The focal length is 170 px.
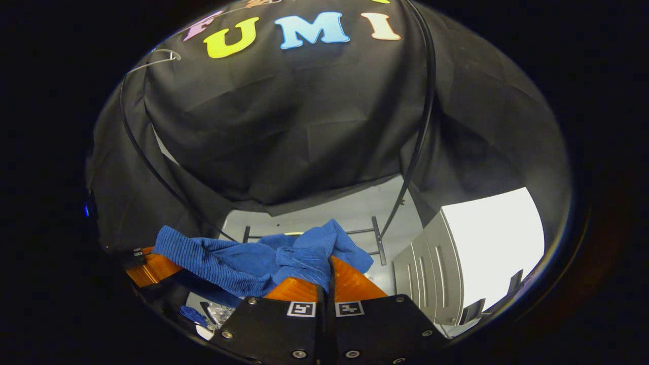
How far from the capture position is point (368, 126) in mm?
802

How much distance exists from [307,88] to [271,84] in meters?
0.165

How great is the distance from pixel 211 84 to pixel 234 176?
607 millimetres

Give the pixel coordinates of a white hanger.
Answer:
(157,55)

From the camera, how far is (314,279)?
0.103 meters

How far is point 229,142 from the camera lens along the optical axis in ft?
2.239

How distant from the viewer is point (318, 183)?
1.002 meters

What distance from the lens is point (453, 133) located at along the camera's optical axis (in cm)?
62.2

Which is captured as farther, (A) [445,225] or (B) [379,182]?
(B) [379,182]

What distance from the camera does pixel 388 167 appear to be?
1.056 meters

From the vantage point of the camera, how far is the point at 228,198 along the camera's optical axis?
957 millimetres

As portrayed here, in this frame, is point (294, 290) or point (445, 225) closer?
point (294, 290)

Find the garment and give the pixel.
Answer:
(238, 261)

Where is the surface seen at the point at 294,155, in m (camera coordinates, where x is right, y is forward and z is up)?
(-0.166, 0.829, 0.186)

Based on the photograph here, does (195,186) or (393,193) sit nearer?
(195,186)

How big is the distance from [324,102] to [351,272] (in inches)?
29.79

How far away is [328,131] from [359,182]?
1.573ft

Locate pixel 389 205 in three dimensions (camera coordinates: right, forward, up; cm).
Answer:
(42.4, 101.4, -14.0)

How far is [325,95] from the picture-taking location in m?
0.637
